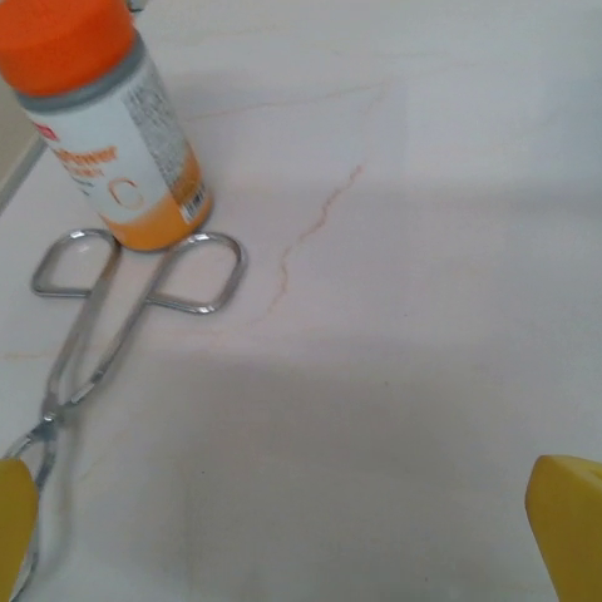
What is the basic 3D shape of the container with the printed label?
cylinder

How far would my fingertips travel in a straight line to get to the orange-capped bottle located at (105,132)? (in centimeters) Roughly is fine.
About 15 cm.

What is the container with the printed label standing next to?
the handles of the metal tongs

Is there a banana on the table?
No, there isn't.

